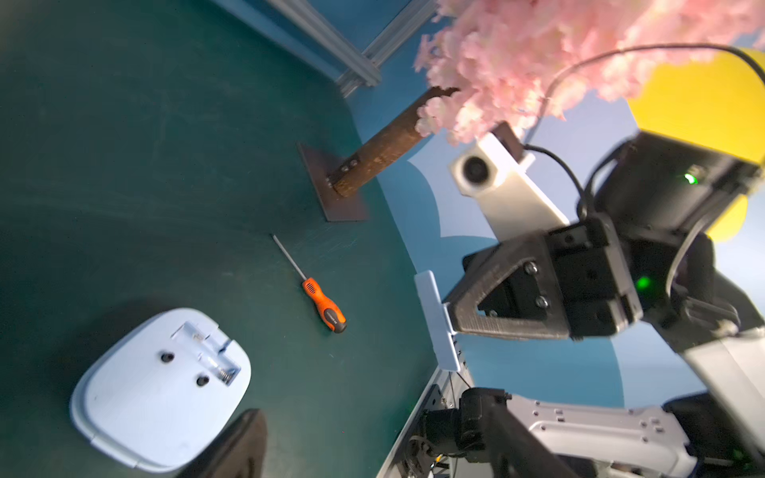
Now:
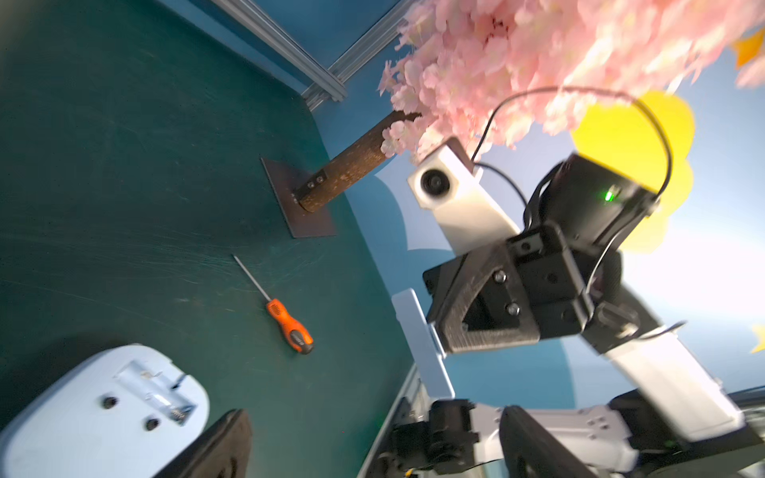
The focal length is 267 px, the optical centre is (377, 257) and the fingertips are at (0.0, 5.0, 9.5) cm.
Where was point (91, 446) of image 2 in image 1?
[152, 394]
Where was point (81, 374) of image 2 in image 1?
[144, 330]
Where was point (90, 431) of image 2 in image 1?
[151, 381]
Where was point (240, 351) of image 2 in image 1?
[278, 325]
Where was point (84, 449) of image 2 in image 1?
[146, 396]
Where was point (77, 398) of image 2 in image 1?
[141, 350]
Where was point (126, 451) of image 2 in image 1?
[181, 402]
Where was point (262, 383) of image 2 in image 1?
[298, 357]
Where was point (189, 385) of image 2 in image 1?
[234, 350]
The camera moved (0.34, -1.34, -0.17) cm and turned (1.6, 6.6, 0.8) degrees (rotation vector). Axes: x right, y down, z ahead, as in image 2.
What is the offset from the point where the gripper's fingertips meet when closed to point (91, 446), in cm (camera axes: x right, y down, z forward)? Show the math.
Same point in image 1: (152, 394)
Lens distortion: small
Without the rotation = (152, 394) rotated by (-1.6, -6.6, -0.8) degrees = (91, 424)
Parallax in y = 424 - 446 = -22 px
Pixels from centre = 424 - 257 = 167 px
Depth = (focal length × move down - pixels from centre × move ahead) / parallax = (267 × (-1.34) - 167 × (-0.17)) / (-22) = (-357.78 - (-28.39)) / (-22) = -329.39 / (-22) = 15.0 cm
Right of the camera ≈ -16.2 cm
Down from the camera ≈ 9.9 cm
From the fingertips = (right, down, depth) - fingertips = (-16.2, 9.9, 15.0) - (0.0, 5.0, 9.5) = (-16.2, 4.9, 5.5) cm
Between the fingers? no
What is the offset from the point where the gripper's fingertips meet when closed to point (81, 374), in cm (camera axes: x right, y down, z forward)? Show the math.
Same point in image 1: (144, 330)
Lens distortion: small, but non-square pixels can throw off triangulation
Estimated depth ≈ 16.7 cm
Right of the camera ≈ -18.6 cm
Down from the camera ≈ 6.8 cm
From the fingertips = (right, down, depth) - fingertips = (-18.6, 6.8, 16.7) - (0.0, 5.0, 9.5) = (-18.6, 1.8, 7.2) cm
Between the fingers? no
